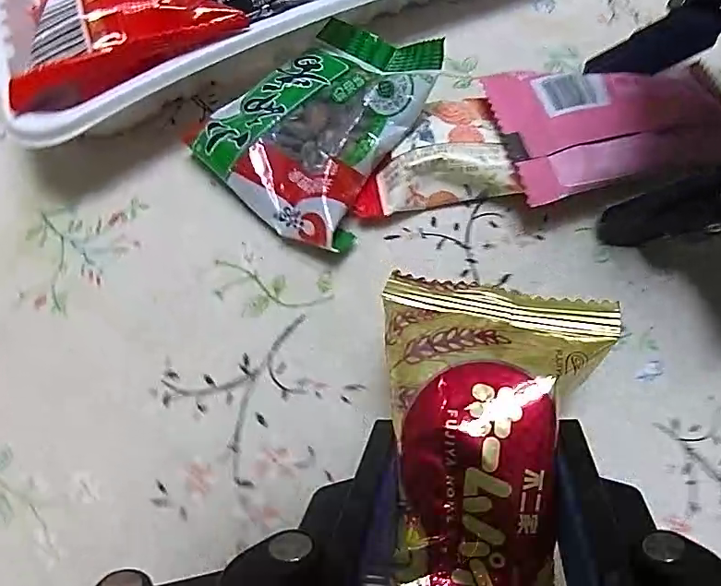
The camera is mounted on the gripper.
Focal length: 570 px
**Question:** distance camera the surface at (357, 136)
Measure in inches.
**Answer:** Roughly 7.4 in.

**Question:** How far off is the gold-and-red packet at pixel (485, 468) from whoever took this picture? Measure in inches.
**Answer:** 3.9 in.

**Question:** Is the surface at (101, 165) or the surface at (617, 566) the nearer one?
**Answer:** the surface at (617, 566)

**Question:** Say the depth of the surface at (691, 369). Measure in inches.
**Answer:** 6.8 in.

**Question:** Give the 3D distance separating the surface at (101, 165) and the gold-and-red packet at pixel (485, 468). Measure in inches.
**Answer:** Close to 7.2 in.

